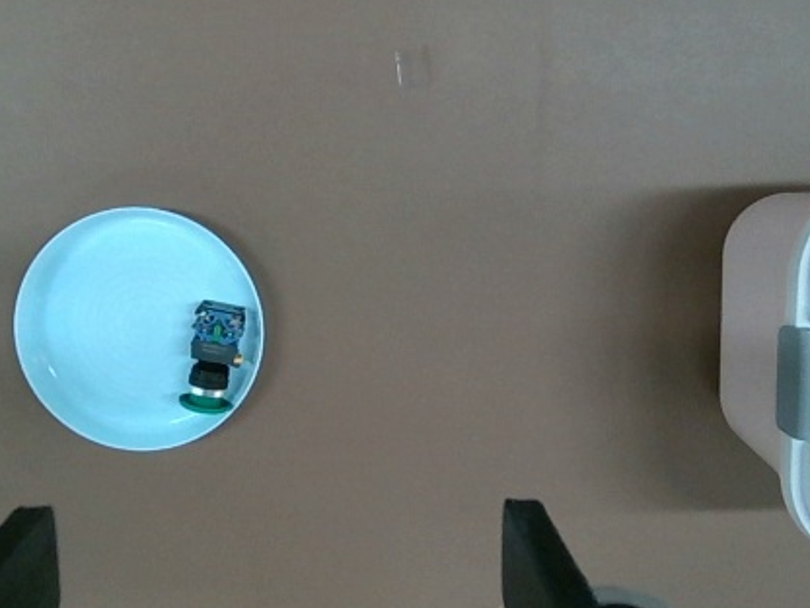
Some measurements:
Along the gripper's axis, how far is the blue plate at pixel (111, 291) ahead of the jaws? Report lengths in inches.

15.9 inches more.

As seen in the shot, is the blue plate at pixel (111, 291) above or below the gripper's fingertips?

The blue plate at pixel (111, 291) appears above the gripper's fingertips in the shot.

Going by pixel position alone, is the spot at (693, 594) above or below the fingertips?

In the camera image, the spot at (693, 594) is below the fingertips.

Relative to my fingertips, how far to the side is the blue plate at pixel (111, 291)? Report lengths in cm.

From here, 15.6 centimetres left.

